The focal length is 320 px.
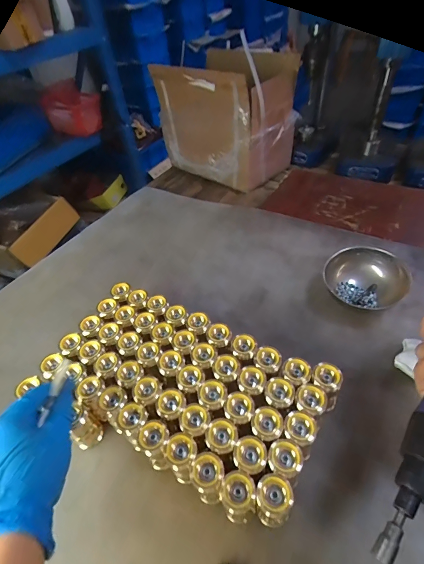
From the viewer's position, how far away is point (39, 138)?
110.7 cm

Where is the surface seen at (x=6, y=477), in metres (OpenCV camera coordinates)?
(-0.145, 0.138, 0.227)

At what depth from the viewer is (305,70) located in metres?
0.721

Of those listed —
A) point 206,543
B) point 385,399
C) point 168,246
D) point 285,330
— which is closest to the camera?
point 206,543

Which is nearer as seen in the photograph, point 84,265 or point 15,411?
point 15,411

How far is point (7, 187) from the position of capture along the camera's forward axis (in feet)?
3.481

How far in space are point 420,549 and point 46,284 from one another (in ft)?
1.969

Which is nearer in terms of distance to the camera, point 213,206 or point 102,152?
point 213,206

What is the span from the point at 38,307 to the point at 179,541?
0.400 meters

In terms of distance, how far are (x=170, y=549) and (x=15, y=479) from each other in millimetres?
168

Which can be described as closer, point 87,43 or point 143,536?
point 143,536

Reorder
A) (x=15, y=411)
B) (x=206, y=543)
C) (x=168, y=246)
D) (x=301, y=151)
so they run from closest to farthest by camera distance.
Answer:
1. (x=15, y=411)
2. (x=206, y=543)
3. (x=168, y=246)
4. (x=301, y=151)

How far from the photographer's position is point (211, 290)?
52.2 cm

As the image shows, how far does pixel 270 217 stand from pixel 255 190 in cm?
13.6

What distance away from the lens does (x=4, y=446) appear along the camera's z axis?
24.8cm

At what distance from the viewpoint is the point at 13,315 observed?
51.8cm

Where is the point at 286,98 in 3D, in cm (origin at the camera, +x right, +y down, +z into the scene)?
(16.7, -41.0, 71.9)

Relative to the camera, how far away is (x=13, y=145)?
1.034 meters

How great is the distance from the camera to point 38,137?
1104 millimetres

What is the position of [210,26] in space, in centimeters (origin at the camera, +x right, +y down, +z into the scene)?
(-0.9, -139.1, 175.0)

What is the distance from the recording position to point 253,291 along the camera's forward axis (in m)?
0.514

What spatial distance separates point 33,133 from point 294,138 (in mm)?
869

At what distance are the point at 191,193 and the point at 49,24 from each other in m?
0.787
